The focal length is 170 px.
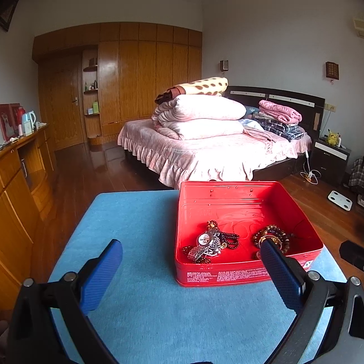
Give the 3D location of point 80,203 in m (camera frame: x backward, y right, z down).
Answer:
(-1.332, -0.910, 0.183)

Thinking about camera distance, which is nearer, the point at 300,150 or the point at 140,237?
the point at 140,237

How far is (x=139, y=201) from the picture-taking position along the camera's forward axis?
0.436 metres

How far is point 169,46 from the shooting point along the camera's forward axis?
8.925 ft

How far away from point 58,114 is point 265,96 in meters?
3.873

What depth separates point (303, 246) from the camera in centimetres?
24.8

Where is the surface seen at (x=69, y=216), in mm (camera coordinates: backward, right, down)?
(-1178, -935, 265)

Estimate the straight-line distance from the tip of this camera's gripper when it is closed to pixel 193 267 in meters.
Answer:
0.098

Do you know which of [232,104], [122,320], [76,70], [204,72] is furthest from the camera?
[204,72]

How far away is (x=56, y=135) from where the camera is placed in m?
2.807

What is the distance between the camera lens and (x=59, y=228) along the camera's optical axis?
40.74 inches

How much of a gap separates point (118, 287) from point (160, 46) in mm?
3785

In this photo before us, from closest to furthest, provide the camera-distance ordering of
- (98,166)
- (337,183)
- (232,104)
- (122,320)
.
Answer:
(122,320)
(232,104)
(337,183)
(98,166)

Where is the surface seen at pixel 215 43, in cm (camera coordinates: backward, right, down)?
(-271.8, 65.5, -293.9)

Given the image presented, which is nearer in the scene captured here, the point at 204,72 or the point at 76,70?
the point at 76,70

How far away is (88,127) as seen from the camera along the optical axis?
2.929 metres

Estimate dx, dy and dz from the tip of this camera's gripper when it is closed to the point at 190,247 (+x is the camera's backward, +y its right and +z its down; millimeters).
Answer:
(-168, 8, 77)

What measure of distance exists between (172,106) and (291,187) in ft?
4.355

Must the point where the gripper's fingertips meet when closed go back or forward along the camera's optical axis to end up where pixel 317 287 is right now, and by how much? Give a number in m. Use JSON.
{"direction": "back", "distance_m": 0.081}

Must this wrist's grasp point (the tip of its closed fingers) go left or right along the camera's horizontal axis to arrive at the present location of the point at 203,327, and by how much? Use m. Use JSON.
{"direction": "right", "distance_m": 0.019}

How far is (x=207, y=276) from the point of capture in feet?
0.690

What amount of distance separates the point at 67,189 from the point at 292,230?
1.941 meters

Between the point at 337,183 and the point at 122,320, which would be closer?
the point at 122,320

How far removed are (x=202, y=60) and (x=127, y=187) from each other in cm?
339.4

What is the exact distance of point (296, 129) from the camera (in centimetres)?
145.1

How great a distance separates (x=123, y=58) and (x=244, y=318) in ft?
11.738

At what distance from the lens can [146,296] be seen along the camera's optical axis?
0.701 ft
